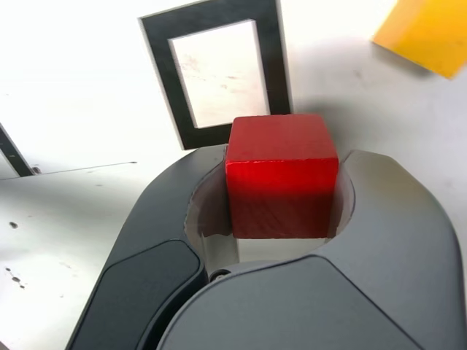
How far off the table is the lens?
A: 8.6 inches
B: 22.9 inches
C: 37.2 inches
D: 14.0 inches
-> A
